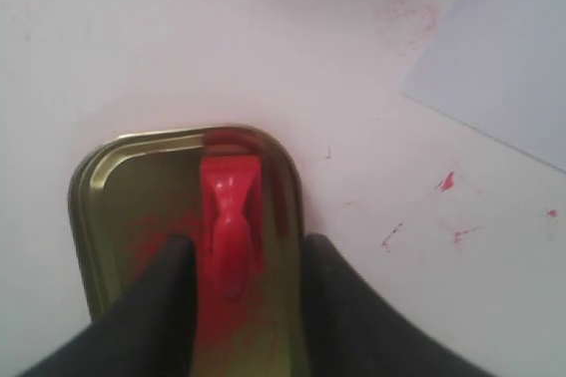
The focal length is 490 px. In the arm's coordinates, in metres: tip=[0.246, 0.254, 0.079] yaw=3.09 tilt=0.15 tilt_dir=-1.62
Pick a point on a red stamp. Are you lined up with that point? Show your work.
Red stamp: pixel (227, 214)
Where the gripper would land: (242, 243)
Offset right in the picture ≈ -0.005 m
Offset up in the picture ≈ 0.008 m
Picture right, in the arm's axes = (cos(yaw), sin(yaw)) = (cos(3.09), sin(3.09)) = (-0.999, 0.052)
Picture up, in the arm's axes = (-sin(yaw), cos(yaw)) = (-0.052, -0.999)
Move = offset right * picture right + offset up * picture up = -0.005 * (-0.999, 0.052) + 0.008 * (-0.052, -0.999) = (0.005, -0.008) m
Goal = tip + move = (0.246, 0.254) + (0.005, -0.008) = (0.251, 0.246) m
Distance to move = sqrt(0.005^2 + (-0.008)^2) = 0.009 m
Lined up (within 0.02 m)? 0.009 < 0.02, so yes
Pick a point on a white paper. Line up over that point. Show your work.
White paper: pixel (517, 66)
Where the gripper would land: (242, 243)
Offset right in the picture ≈ 0.102 m
Offset up in the picture ≈ 0.056 m
Picture right, in the arm's axes = (cos(yaw), sin(yaw)) = (cos(3.09), sin(3.09)) = (-0.999, 0.052)
Picture up, in the arm's axes = (-sin(yaw), cos(yaw)) = (-0.052, -0.999)
Move = offset right * picture right + offset up * picture up = 0.102 * (-0.999, 0.052) + 0.056 * (-0.052, -0.999) = (-0.105, -0.051) m
Goal = tip + move = (0.246, 0.254) + (-0.105, -0.051) = (0.141, 0.203) m
Distance to move = sqrt((-0.105)^2 + (-0.051)^2) = 0.117 m
Lined up before moving (within 0.02 m)? 0.117 >= 0.02, so no
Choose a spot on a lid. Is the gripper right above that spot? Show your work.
Lid: pixel (86, 206)
Where the gripper would land: (242, 243)
Offset right in the picture ≈ -0.060 m
Offset up in the picture ≈ 0.000 m
Picture right, in the arm's axes = (cos(yaw), sin(yaw)) = (cos(3.09), sin(3.09)) = (-0.999, 0.052)
Picture up, in the arm's axes = (-sin(yaw), cos(yaw)) = (-0.052, -0.999)
Move = offset right * picture right + offset up * picture up = -0.060 * (-0.999, 0.052) + 0.000 * (-0.052, -0.999) = (0.060, -0.003) m
Goal = tip + move = (0.246, 0.254) + (0.060, -0.003) = (0.306, 0.251) m
Distance to move = sqrt(0.060^2 + (-0.003)^2) = 0.060 m
Lined up (within 0.02 m)? 0.060 >= 0.02, so no
